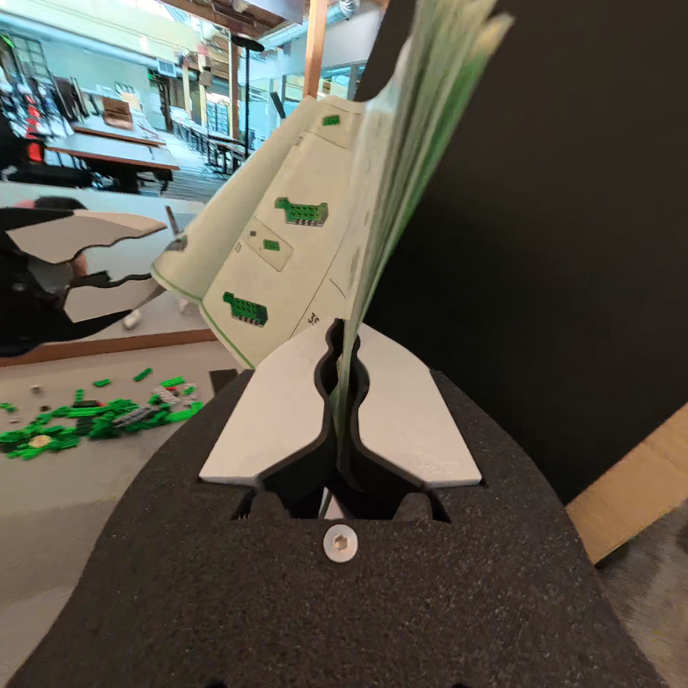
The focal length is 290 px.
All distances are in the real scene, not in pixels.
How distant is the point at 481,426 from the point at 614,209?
108mm

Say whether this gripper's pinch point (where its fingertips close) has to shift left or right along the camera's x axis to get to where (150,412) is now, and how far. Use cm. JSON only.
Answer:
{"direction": "left", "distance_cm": 28.6}

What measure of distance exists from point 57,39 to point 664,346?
24.133 feet

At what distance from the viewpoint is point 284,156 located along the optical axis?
0.203 m

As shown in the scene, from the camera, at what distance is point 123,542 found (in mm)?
53

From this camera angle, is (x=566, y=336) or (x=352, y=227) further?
(x=352, y=227)

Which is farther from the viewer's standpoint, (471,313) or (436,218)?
(436,218)

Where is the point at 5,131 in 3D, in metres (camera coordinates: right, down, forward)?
(-2.459, -1.547, 2.099)

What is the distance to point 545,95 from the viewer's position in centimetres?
13.5

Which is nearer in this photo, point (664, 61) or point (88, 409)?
point (664, 61)

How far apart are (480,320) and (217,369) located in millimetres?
502

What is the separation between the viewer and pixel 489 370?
141 mm

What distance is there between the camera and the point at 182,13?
4.959 m

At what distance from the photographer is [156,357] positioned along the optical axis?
535 mm

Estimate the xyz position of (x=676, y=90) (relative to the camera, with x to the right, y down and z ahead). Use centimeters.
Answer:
(11.9, -9.0, 10.3)

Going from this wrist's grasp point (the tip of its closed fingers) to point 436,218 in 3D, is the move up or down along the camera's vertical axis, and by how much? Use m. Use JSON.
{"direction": "up", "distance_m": 0.066}

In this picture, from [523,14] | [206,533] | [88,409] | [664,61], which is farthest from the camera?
[88,409]

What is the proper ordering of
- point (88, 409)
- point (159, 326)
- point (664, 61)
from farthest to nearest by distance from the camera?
point (159, 326), point (88, 409), point (664, 61)

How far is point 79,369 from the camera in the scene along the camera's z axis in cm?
47.5

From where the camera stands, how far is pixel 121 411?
0.419 meters

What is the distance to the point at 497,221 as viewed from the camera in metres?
0.146

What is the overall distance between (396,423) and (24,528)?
0.438m

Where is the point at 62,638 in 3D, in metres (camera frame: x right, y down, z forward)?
(-0.041, 0.043, 0.042)

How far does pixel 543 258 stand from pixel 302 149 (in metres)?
0.162

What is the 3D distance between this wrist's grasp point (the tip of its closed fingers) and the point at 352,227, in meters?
0.065

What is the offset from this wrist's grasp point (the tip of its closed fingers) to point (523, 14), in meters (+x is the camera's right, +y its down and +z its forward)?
(0.091, -0.157, 0.003)

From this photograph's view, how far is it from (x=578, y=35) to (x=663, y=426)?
6.58 inches
